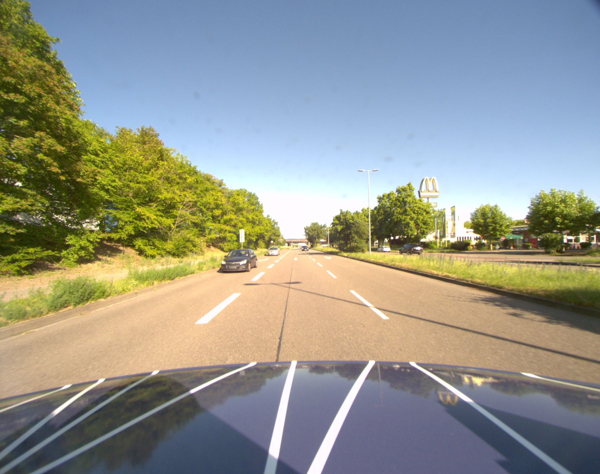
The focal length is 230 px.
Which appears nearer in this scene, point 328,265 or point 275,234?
point 328,265

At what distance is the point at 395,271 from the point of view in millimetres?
12752

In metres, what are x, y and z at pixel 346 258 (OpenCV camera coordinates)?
(5.00, 2.32, 24.75)

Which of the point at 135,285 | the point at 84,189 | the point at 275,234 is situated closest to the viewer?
the point at 135,285

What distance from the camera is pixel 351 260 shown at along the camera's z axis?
21.8 m

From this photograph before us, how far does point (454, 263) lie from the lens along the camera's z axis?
11701 mm

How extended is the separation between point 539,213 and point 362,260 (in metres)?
27.5

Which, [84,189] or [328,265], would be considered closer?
[84,189]

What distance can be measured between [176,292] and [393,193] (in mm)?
67657

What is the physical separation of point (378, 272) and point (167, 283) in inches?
408

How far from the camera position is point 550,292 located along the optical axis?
577 centimetres

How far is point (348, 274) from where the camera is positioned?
12.2 m

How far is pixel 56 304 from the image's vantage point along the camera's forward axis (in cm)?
522

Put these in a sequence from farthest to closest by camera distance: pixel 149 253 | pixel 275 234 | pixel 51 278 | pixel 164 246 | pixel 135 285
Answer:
pixel 275 234, pixel 164 246, pixel 149 253, pixel 51 278, pixel 135 285

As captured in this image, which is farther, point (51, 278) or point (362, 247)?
point (362, 247)

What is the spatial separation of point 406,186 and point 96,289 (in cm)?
5942

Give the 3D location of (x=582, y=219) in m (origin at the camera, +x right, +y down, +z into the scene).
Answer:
(32.92, -1.97, 27.79)

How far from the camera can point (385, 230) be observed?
58491mm

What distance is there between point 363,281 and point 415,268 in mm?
3786

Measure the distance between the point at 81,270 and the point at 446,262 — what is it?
61.0 feet

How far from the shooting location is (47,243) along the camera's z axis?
12242mm

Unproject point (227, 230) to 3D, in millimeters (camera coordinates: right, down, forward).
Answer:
(-11423, -982, 36029)

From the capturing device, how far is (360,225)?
29.3 metres
